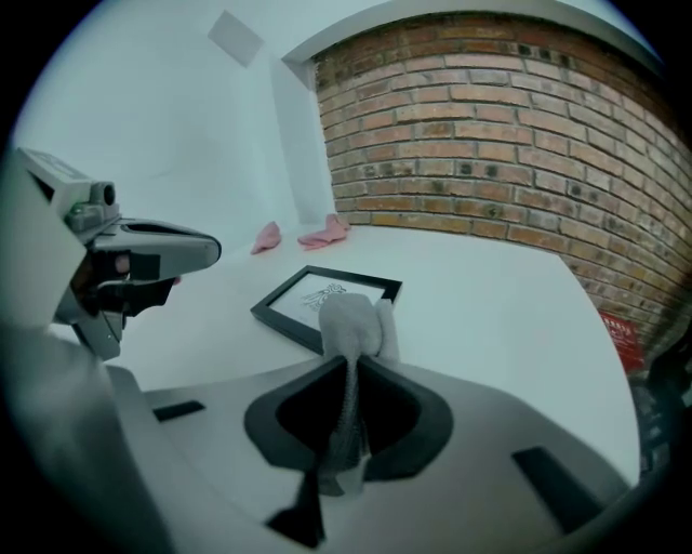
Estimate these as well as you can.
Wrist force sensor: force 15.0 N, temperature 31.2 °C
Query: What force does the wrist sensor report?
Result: 15.0 N
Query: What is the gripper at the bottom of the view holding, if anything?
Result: A grey cloth.
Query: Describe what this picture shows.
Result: A gripper holds a grey cloth above a white table with a black picture frame and pink cloths on it, with a second gripper on the left and a brick wall behind.
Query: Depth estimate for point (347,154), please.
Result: About 21.2 inches
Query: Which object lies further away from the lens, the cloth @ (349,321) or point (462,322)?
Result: Point (462,322)
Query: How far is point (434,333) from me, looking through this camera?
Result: About 5.4 inches
